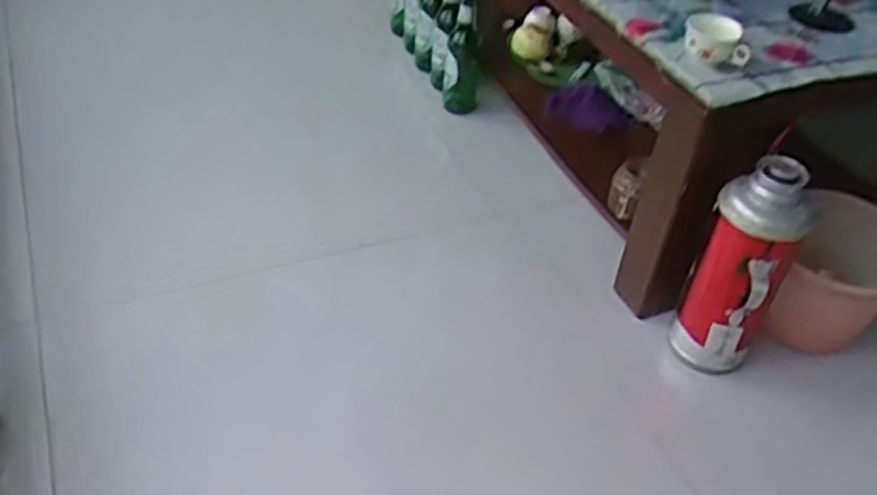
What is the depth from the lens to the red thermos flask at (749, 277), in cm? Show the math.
Opposite edges: (791, 157), (688, 363)
Real span parallel to the image plane ~ 35.1 cm
Span in the image = sqrt((791 - 688)**2 + (363 - 157)**2) = 230 px
Focal length ~ 830 px
Distance from the camera = focal length * real span / span in the image = 830 * 35.1 / 230 = 126.7 cm
